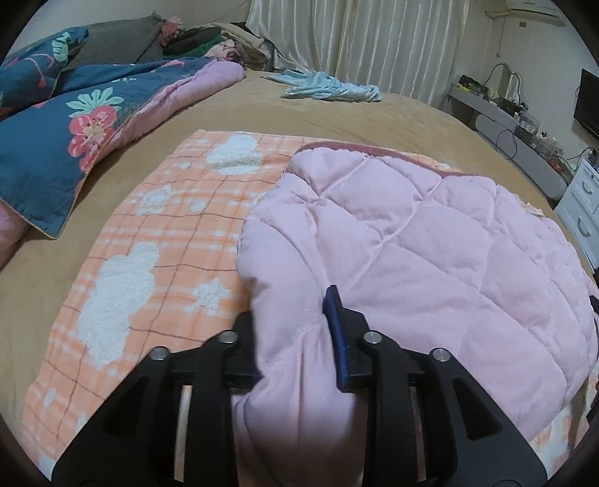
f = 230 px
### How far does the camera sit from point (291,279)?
Approximately 10.6 centimeters

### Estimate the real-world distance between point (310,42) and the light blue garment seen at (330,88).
Approximately 168.5 centimeters

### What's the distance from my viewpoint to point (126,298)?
Approximately 17.7 centimeters

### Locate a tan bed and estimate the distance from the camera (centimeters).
(337,112), 61.1 centimeters

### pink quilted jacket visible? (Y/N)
Y

